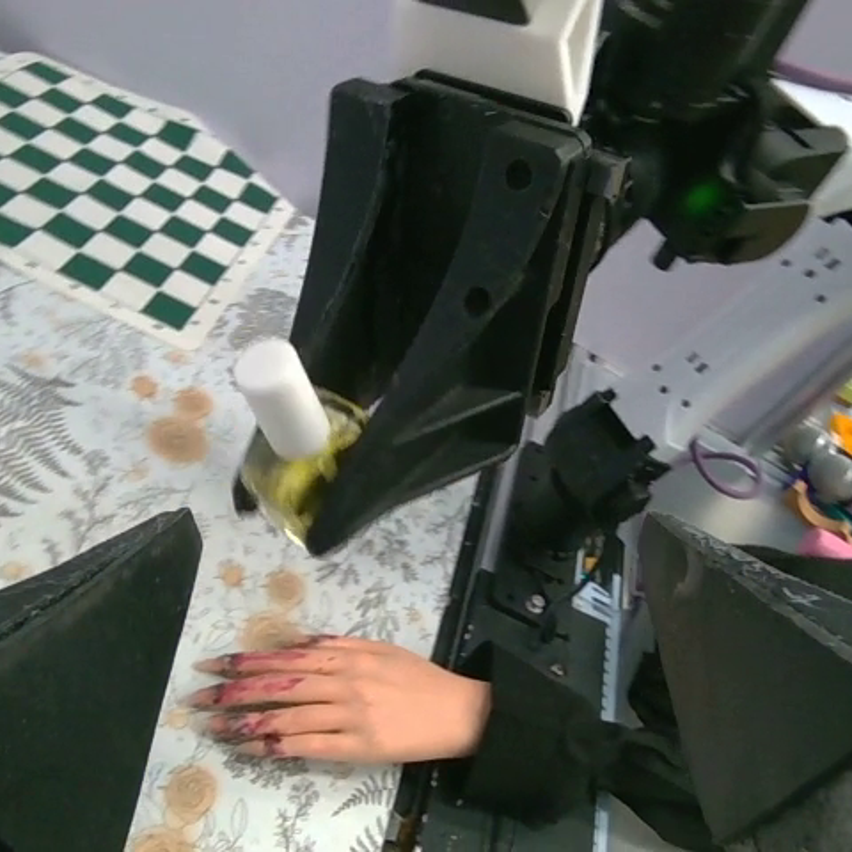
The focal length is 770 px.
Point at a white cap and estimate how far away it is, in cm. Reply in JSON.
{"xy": [270, 373], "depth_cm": 17.3}
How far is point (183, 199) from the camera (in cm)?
76.9
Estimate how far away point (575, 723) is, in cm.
48.2
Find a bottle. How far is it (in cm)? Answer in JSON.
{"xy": [311, 421], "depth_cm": 18.7}
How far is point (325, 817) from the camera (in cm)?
44.2
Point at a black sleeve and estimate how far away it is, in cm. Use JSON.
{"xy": [558, 755], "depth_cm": 46.7}
